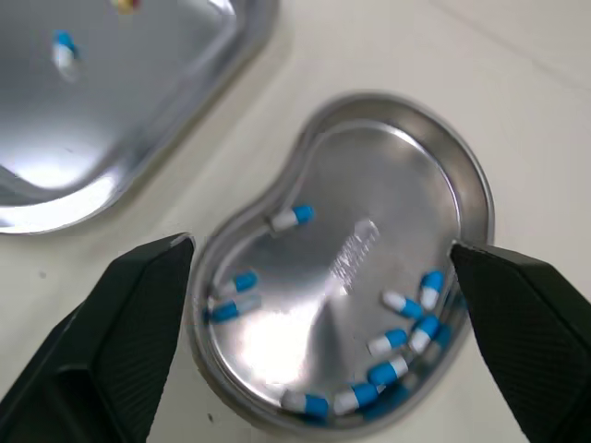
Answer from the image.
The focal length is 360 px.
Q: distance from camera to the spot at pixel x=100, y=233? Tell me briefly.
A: The camera is separated from the spot at pixel x=100, y=233 by 157 mm.
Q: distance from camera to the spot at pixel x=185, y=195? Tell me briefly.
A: The camera is separated from the spot at pixel x=185, y=195 by 170 mm.
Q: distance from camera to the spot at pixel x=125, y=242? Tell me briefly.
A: The camera is separated from the spot at pixel x=125, y=242 by 158 mm.
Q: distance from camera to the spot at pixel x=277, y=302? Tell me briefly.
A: The camera is separated from the spot at pixel x=277, y=302 by 159 mm.
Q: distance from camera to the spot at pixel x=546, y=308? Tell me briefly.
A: The camera is separated from the spot at pixel x=546, y=308 by 64 mm.
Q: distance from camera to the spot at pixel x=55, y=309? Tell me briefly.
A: The camera is separated from the spot at pixel x=55, y=309 by 145 mm.
